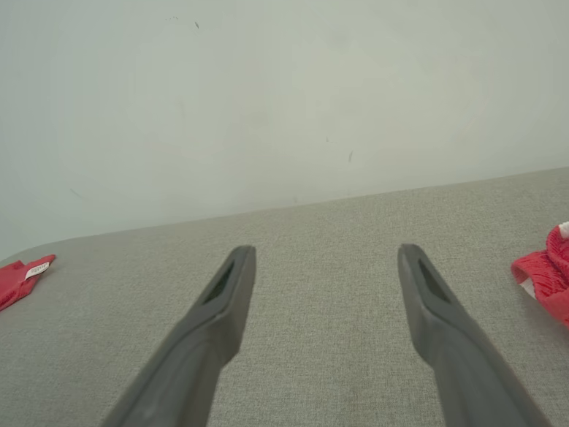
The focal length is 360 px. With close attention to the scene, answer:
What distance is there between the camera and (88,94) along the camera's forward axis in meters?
0.645

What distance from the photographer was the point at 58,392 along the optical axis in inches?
12.17

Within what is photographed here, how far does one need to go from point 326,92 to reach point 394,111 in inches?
4.19

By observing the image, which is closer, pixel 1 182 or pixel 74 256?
pixel 74 256

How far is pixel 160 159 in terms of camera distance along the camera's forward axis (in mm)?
675

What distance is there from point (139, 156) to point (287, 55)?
1.087 ft

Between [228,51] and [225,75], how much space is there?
0.120ft

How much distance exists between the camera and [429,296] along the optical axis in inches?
3.23

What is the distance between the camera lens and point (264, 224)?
451 mm

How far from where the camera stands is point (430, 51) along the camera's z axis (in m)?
0.470

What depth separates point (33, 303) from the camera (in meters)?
0.447

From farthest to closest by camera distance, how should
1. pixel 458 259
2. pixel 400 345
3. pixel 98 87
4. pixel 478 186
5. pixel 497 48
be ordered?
pixel 98 87 > pixel 497 48 > pixel 478 186 > pixel 458 259 > pixel 400 345

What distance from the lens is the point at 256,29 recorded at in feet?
1.704

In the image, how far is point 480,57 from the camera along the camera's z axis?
1.498 ft

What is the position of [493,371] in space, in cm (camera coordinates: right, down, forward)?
(4.0, 3.0, 6.2)

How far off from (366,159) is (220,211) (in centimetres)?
29.6

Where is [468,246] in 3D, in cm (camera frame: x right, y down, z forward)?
(16.7, 3.0, 30.3)

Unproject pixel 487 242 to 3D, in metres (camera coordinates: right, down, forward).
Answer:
(0.184, 0.026, 0.301)

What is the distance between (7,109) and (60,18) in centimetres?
22.4

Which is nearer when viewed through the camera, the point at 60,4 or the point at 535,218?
the point at 535,218

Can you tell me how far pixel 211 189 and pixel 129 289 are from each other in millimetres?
307

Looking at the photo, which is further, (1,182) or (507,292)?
(1,182)

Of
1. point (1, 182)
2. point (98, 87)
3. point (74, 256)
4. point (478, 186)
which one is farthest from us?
point (1, 182)
